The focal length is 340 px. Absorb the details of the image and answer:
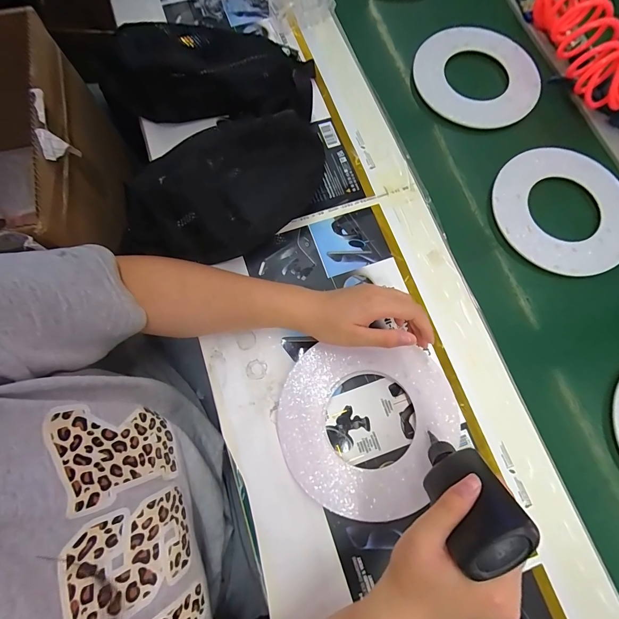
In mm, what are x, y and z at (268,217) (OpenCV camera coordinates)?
(-54, -121, 441)

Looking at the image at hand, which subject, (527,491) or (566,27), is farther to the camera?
(566,27)

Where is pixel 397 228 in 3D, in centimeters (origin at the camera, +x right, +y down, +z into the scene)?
(11.7, -10.7, 44.7)

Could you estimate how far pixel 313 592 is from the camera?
33.3cm

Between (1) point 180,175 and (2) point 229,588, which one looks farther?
(2) point 229,588

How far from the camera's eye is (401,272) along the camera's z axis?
0.434 meters

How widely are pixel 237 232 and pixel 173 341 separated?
7.38 inches

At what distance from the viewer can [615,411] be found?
395 mm

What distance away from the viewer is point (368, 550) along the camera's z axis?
1.144 feet

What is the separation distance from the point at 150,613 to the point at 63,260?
288mm

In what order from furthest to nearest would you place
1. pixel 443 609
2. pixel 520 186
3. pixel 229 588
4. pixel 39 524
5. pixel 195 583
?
pixel 520 186
pixel 229 588
pixel 195 583
pixel 443 609
pixel 39 524

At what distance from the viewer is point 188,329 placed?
385mm

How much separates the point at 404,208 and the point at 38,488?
457 millimetres

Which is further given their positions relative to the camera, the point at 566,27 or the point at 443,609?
the point at 566,27

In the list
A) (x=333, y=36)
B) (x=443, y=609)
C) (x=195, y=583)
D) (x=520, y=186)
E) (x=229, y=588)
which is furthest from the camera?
(x=333, y=36)

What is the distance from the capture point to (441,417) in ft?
1.211

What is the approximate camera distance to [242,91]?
485 mm

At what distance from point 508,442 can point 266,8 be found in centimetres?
73.2

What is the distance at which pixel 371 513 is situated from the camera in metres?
0.345

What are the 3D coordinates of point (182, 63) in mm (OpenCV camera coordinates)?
(-174, -338, 462)

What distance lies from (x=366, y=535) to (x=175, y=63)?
0.626 m

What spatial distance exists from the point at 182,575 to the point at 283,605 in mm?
118

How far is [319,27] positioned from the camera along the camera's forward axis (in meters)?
0.535
